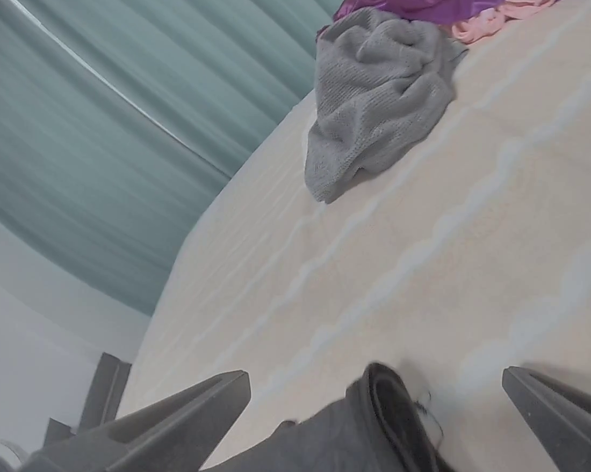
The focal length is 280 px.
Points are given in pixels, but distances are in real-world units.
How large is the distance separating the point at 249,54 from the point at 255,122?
0.351 metres

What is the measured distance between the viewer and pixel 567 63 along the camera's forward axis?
0.115 meters

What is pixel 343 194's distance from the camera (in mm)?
270

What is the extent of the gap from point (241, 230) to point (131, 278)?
82.21 inches

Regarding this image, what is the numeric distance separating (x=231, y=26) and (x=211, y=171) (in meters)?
0.788

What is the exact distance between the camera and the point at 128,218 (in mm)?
1847

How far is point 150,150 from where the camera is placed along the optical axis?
5.139 feet

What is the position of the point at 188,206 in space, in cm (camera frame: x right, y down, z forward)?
(-68.9, -18.3, 178.5)

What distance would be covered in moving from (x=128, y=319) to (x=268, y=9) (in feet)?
8.224

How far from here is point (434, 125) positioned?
0.677ft

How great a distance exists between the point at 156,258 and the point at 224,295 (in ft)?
6.235

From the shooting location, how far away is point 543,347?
72 mm

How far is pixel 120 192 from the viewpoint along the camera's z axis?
68.00 inches

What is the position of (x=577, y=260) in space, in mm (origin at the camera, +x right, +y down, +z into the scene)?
(110, 10, 73)

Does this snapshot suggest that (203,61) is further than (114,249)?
No

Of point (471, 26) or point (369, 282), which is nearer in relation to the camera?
point (369, 282)

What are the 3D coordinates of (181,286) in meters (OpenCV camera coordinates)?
(-0.328, 0.139, 0.787)

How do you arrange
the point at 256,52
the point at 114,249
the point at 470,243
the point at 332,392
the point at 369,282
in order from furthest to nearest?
the point at 114,249 → the point at 256,52 → the point at 369,282 → the point at 332,392 → the point at 470,243

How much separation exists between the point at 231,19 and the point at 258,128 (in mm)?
581

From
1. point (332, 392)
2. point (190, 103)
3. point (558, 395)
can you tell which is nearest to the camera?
point (558, 395)

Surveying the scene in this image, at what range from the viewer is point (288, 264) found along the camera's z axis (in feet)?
0.938

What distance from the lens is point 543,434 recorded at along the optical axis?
46 mm

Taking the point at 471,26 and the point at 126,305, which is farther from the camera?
the point at 126,305
